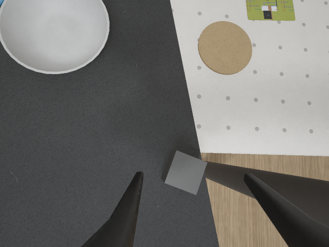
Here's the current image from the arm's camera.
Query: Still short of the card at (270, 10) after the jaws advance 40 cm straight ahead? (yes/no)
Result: No
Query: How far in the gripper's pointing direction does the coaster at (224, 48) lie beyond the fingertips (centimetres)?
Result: About 20.3 cm
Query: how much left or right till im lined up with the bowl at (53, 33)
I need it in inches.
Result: Left by 6.9 in
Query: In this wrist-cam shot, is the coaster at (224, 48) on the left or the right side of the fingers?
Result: Right
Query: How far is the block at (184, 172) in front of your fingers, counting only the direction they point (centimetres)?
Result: About 9.1 cm
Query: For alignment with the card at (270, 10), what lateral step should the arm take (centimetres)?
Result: Right by 16.1 cm
